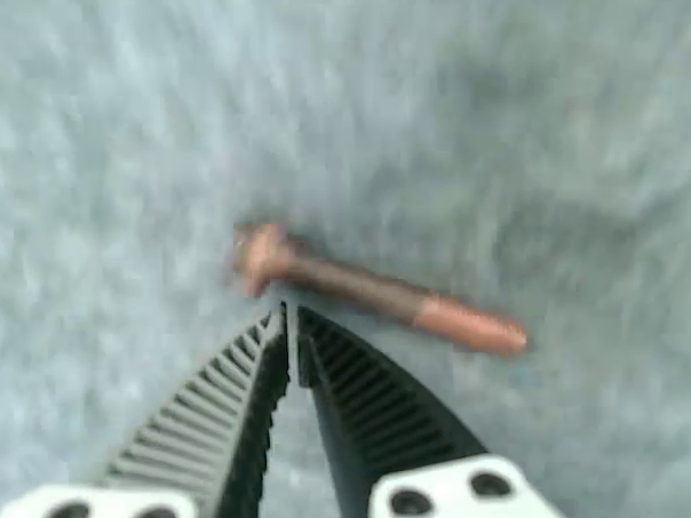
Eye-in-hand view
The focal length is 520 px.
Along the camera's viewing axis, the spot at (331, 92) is 11.2 cm out.
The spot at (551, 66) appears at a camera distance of 11.1 cm.
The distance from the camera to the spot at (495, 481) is 7.6 cm.
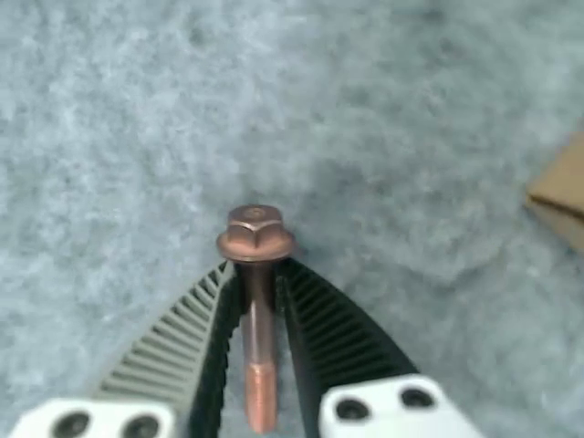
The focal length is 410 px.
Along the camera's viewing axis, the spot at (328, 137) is 11.6 cm out.
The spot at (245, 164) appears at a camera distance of 11.4 cm.
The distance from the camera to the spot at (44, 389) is 13.1 cm.
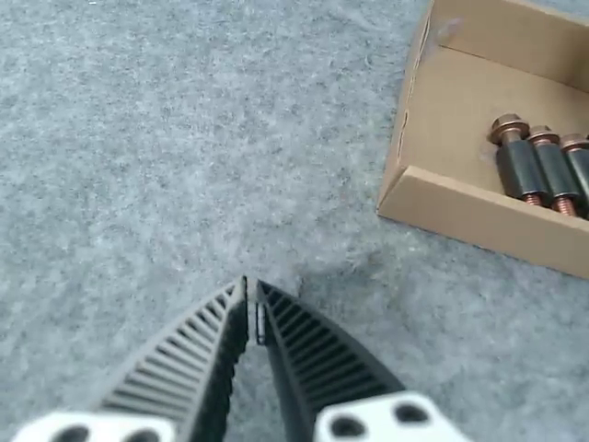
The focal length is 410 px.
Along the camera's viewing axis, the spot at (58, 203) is 18.8 cm out.
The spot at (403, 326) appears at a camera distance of 17.7 cm.
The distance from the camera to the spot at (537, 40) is 25.2 cm.
